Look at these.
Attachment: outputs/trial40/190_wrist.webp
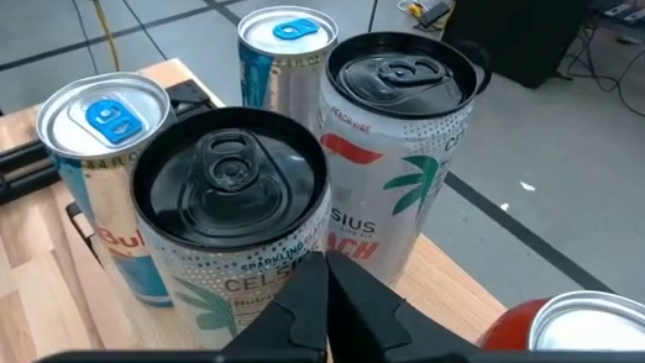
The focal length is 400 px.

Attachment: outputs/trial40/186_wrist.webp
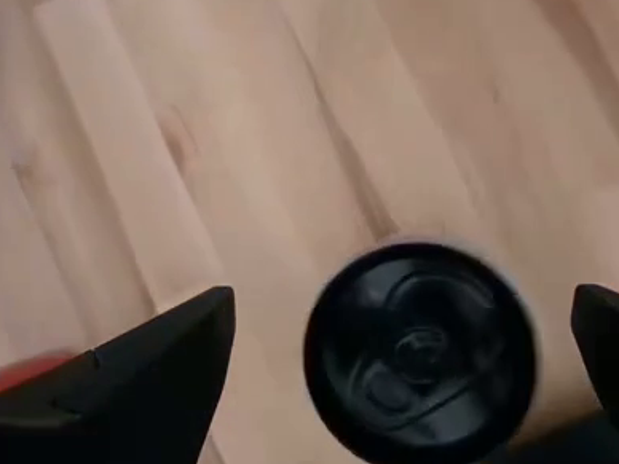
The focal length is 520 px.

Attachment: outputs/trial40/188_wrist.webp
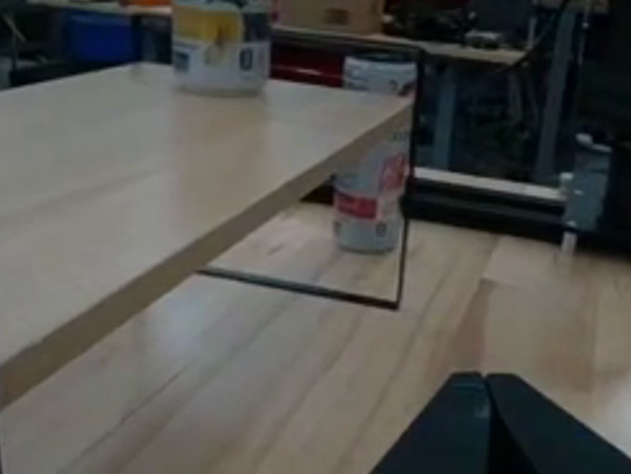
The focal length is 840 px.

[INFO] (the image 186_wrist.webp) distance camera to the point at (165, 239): 1.0 ft
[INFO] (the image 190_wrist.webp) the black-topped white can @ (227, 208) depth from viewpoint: 0.3 ft
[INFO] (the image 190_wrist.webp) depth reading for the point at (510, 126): 6.6 ft
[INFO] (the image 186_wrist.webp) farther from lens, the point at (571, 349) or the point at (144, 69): the point at (144, 69)
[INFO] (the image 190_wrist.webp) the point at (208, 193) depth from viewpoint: 0.3 ft
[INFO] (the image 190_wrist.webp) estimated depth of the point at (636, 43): 8.6 ft
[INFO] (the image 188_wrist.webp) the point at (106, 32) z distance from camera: 10.5 ft
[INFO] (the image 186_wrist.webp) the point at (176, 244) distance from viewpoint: 1.0 ft
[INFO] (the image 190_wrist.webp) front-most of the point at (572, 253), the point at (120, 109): the point at (120, 109)
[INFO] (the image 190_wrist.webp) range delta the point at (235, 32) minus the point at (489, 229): 2.8 ft
